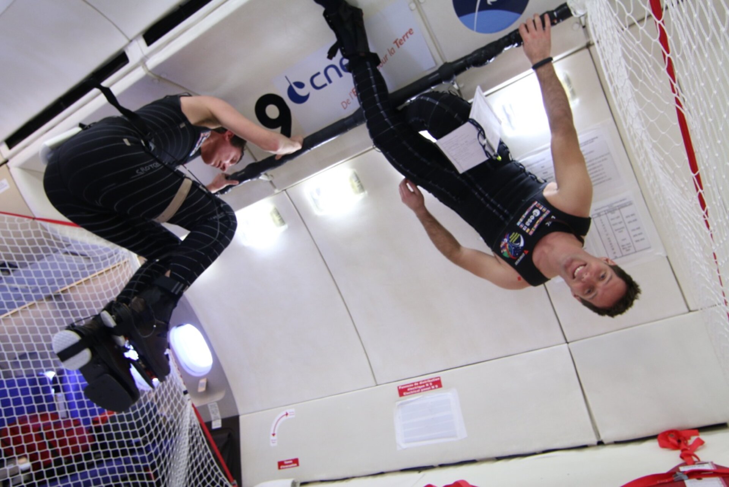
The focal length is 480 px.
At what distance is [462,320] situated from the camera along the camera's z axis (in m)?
2.76

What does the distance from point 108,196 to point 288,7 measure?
1.17m

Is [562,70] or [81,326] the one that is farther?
[562,70]

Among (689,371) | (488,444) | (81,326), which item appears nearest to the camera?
(81,326)

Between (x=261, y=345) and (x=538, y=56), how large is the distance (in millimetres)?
2497

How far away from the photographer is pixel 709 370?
7.14 ft

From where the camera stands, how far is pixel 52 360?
2748 millimetres

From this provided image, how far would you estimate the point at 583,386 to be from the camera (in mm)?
2418

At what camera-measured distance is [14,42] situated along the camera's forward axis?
2.33 meters

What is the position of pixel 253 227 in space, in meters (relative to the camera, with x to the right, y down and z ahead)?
(-0.73, -0.10, 3.12)

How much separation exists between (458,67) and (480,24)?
223 mm

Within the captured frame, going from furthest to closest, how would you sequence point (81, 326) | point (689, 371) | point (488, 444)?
point (488, 444) > point (689, 371) > point (81, 326)

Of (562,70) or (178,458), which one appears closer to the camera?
(562,70)

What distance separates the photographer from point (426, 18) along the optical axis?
2242 mm

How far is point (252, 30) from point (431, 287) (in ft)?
5.49

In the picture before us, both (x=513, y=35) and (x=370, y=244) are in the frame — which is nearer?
(x=513, y=35)

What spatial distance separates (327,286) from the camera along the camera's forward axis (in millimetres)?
3078

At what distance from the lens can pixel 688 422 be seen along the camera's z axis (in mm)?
2227

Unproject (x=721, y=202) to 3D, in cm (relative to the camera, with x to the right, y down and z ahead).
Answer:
(109, -13, 145)

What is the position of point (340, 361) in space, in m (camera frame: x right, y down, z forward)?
(-0.16, 0.77, 3.12)

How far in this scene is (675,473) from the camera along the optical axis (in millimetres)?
1600

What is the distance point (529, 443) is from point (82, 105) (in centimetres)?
304

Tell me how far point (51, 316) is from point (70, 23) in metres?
1.68
